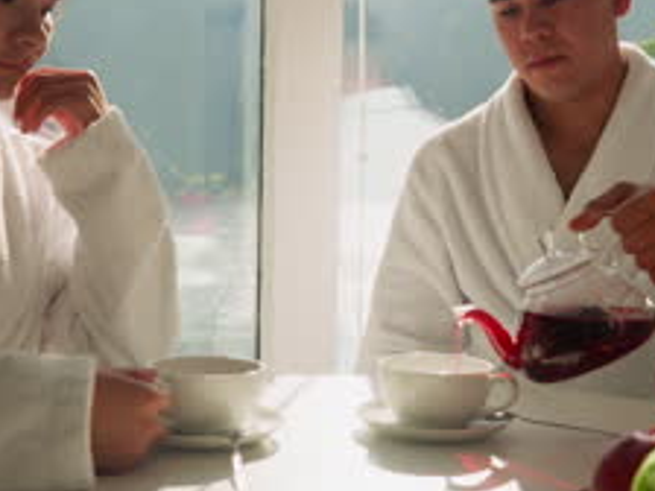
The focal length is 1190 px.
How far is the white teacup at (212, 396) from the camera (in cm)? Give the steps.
Edge pixels: (159, 378), (266, 378)
Real span ≈ 10.2 cm
Span in pixels = 266 - 159 = 107 px
Depth = focal length * real span / span in pixels = 1190 * 10.2 / 107 = 113.4 cm
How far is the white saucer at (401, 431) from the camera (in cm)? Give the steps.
Edge pixels: (357, 415), (505, 428)
Real span ≈ 14.8 cm
Span in pixels = sqrt((505 - 357)^2 + (428 - 415)^2) = 149 px
Depth = focal length * real span / span in pixels = 1190 * 14.8 / 149 = 118.2 cm
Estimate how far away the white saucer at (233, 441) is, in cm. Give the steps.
Edge pixels: (166, 447), (280, 419)
Real span ≈ 11.2 cm
Span in pixels = sqrt((280 - 166)^2 + (447 - 419)^2) = 117 px
Depth = focal length * real span / span in pixels = 1190 * 11.2 / 117 = 113.9 cm
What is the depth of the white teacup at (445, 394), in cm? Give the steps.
Edge pixels: (375, 387), (518, 387)
Real span ≈ 14.4 cm
Span in pixels = 518 - 375 = 143 px
Depth = focal length * real span / span in pixels = 1190 * 14.4 / 143 = 119.8 cm
